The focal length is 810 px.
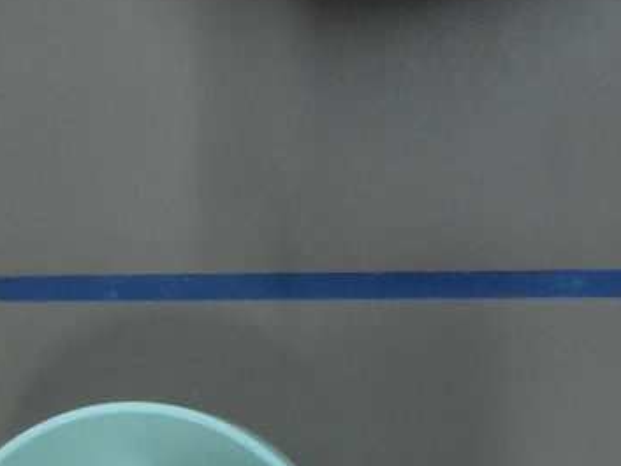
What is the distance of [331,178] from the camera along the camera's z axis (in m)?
0.300

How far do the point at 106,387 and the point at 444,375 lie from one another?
12.5 cm

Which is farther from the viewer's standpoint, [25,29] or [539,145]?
[25,29]

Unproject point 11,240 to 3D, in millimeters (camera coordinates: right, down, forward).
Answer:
(-113, 3, 321)

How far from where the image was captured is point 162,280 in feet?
1.015

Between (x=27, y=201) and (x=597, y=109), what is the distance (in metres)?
0.215

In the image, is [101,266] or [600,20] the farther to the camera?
[101,266]

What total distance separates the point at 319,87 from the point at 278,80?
1.6 cm

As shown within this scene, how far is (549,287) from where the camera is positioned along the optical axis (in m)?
0.283

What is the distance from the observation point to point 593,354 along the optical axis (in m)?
0.278

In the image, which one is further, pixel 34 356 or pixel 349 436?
pixel 34 356

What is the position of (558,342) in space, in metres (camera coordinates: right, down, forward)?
(0.087, 0.039, 0.281)

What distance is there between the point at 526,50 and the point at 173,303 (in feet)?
0.525

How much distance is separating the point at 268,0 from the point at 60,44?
82mm

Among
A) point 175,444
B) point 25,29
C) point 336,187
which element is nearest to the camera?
point 175,444

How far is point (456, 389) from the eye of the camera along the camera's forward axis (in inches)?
11.28

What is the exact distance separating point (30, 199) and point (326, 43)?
127 mm

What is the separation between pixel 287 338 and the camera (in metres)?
0.299

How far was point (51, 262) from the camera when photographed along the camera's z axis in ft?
1.041

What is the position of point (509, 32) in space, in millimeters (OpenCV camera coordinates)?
(72, -73, 291)

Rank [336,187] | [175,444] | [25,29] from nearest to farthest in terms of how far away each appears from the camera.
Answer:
[175,444] < [336,187] < [25,29]

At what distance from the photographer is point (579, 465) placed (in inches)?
10.91

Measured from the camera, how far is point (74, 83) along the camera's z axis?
320 mm
